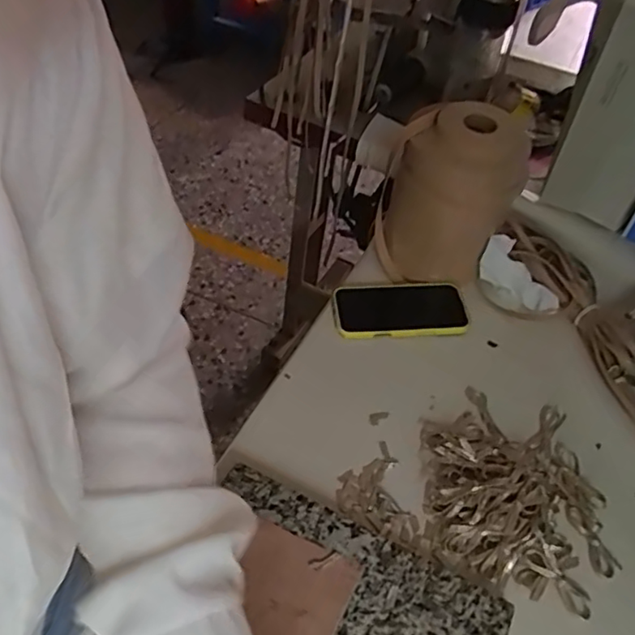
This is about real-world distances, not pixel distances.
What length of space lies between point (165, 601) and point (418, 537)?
0.334m

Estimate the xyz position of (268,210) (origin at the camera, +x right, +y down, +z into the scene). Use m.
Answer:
(-0.168, -0.370, 2.160)

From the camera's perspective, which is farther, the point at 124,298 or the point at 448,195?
the point at 448,195

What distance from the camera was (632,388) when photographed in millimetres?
711

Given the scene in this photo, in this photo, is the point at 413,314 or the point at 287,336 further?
the point at 287,336

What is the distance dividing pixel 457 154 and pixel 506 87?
480mm

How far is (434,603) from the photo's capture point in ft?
1.723

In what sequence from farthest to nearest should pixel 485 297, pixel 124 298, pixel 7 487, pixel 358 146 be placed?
pixel 358 146 → pixel 485 297 → pixel 124 298 → pixel 7 487

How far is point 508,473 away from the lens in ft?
1.952

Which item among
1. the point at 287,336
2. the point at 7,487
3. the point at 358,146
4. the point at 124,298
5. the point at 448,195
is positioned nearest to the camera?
the point at 7,487

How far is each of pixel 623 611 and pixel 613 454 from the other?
0.169 metres

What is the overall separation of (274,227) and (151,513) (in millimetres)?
1813

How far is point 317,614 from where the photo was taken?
510mm

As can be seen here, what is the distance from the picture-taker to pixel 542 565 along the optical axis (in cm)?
56.2

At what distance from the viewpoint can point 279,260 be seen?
6.403 ft

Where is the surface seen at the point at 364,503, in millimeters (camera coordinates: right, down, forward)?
(46, 183, 611)

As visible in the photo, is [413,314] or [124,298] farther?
[413,314]

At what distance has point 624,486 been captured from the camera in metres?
0.637

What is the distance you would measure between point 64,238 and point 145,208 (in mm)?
53

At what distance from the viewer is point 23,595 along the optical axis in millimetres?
251

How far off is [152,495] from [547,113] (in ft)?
3.118

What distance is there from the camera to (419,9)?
1.093 metres

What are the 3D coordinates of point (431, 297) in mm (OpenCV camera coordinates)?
(147, -26, 808)
